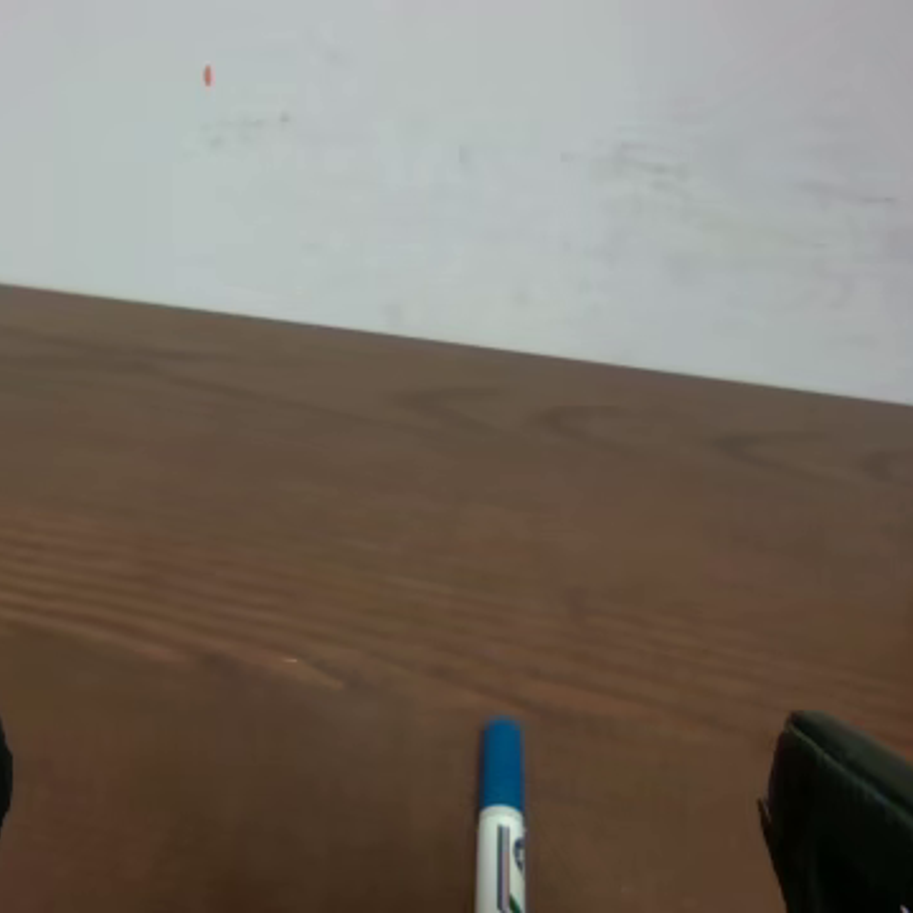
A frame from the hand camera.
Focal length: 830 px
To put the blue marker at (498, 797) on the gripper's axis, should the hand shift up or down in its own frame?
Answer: It's down.
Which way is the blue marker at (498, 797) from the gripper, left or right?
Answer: The answer is right.
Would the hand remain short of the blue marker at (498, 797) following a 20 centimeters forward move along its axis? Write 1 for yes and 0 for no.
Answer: 0
